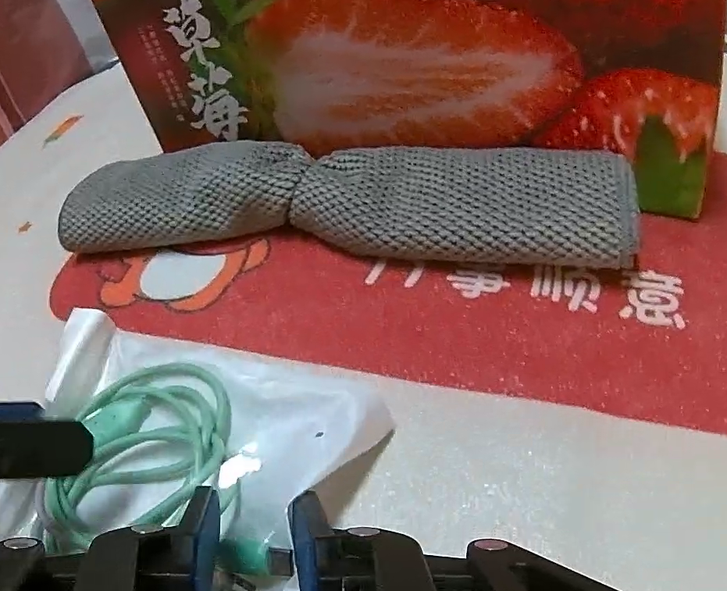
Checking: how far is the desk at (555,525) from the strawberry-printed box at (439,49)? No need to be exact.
roughly 186 millimetres
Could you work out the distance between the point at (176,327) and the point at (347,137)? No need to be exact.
roughly 125 millimetres
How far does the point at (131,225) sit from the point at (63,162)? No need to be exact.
roughly 188 millimetres
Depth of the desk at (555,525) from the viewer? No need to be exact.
roughly 158 millimetres
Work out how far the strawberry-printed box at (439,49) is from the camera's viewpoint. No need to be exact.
roughly 231 millimetres
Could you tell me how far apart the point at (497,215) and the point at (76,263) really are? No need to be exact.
roughly 228 millimetres
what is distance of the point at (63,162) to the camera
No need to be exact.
roughly 410 millimetres
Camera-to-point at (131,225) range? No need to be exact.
roughly 280 millimetres
